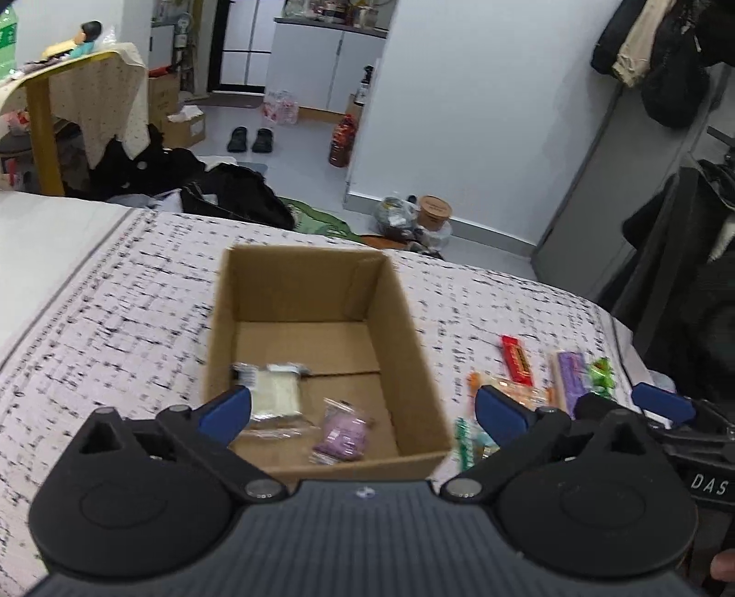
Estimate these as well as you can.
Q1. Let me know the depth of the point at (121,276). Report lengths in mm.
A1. Roughly 351 mm.

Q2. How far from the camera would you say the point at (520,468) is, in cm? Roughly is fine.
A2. Roughly 6 cm.

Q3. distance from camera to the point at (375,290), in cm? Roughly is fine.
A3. Roughly 34 cm.

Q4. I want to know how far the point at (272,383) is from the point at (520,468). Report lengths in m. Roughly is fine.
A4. Roughly 0.24 m.

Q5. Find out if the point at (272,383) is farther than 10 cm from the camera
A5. Yes.

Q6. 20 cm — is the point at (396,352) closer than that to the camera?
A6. No.

